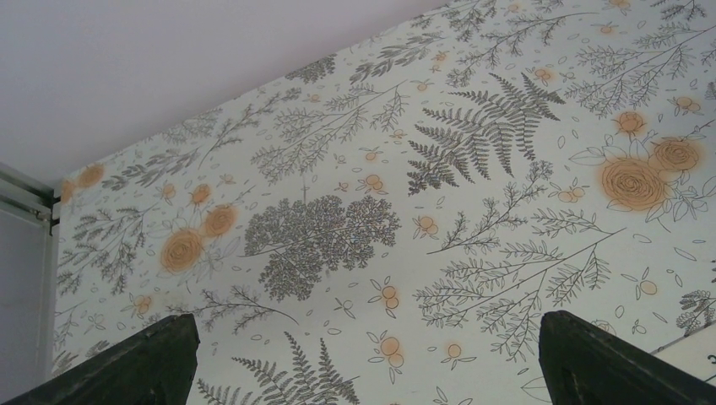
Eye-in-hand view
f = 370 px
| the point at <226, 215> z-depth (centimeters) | 32.6 |
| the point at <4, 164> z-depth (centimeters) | 37.1 |
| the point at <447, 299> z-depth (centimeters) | 25.5 |
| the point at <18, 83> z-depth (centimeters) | 31.8 |
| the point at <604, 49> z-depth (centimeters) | 32.6 |
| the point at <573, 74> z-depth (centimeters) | 32.0 |
